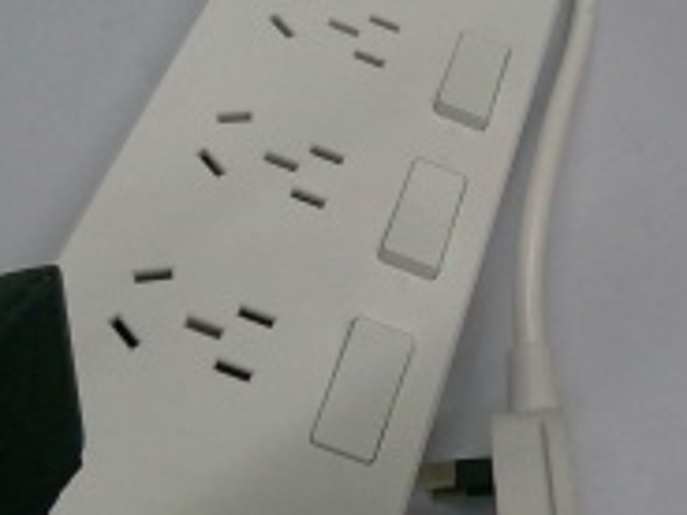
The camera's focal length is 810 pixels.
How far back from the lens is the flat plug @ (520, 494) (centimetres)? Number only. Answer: 15.6
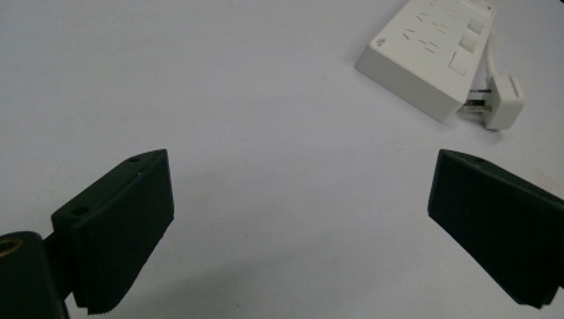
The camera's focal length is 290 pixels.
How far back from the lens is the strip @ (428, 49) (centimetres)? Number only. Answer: 24.3
